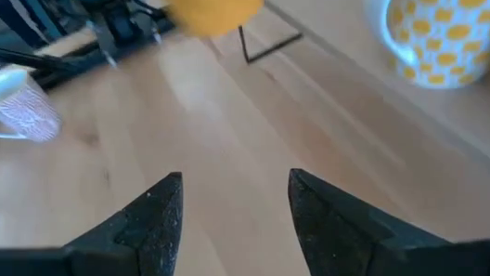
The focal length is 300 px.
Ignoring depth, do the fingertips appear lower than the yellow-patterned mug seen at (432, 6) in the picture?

Yes.

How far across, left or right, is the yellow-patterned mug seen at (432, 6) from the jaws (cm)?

Right: 12.0 cm.

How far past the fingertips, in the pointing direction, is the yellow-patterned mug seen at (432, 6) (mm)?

~91 mm.

